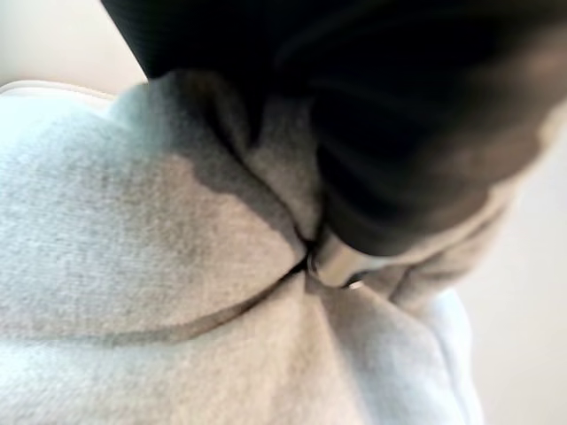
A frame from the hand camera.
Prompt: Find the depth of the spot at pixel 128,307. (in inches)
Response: About 2.7 inches from the camera.

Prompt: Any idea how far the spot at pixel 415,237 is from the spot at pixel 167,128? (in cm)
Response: Just about 7.2 centimetres.

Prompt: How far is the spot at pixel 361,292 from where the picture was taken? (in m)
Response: Approximately 0.096 metres.

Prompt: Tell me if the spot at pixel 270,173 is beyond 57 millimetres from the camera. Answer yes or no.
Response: yes

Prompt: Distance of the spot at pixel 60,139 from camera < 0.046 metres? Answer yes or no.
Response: no

